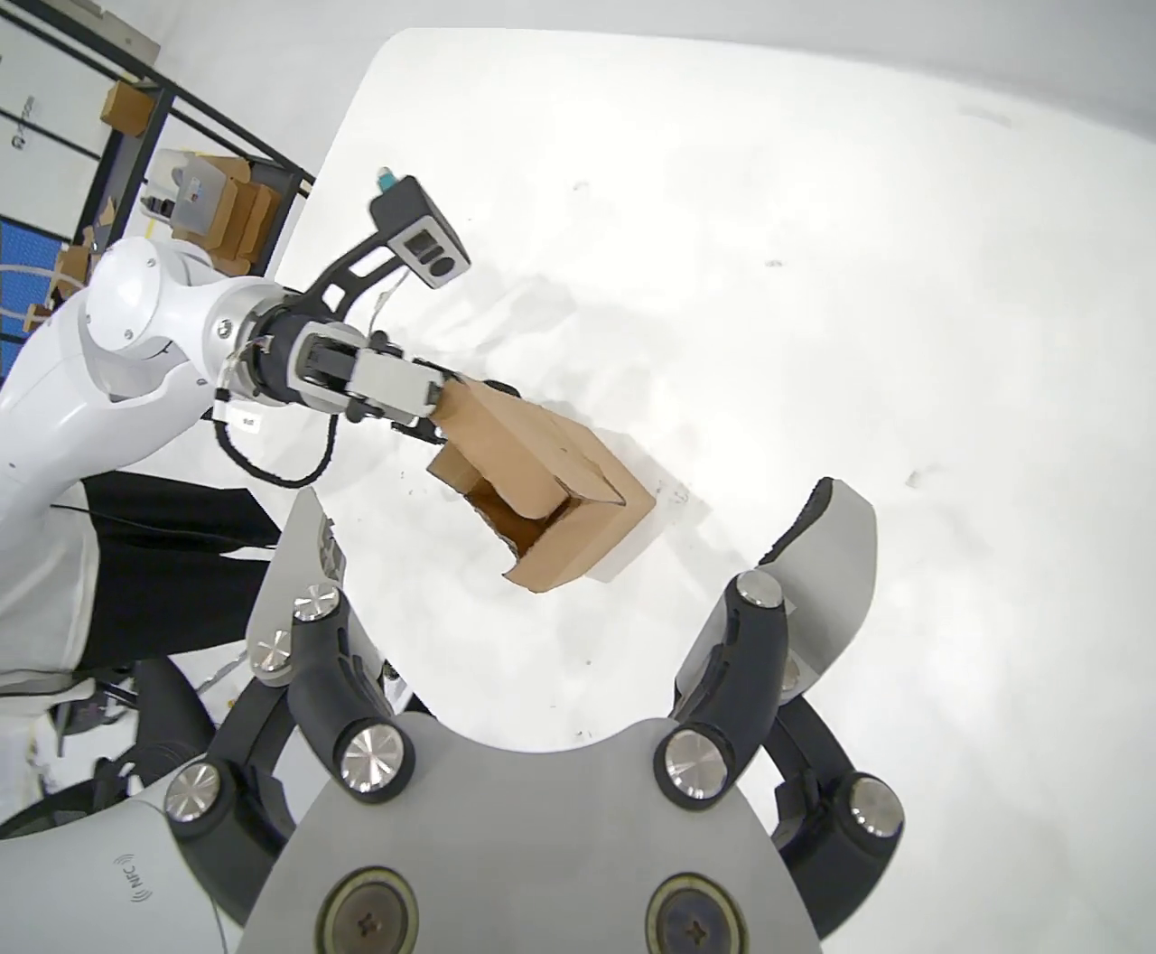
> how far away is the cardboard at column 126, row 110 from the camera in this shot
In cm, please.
Depth: 92.7 cm.
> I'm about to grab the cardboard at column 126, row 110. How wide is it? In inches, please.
I'd put it at 4.0 in.
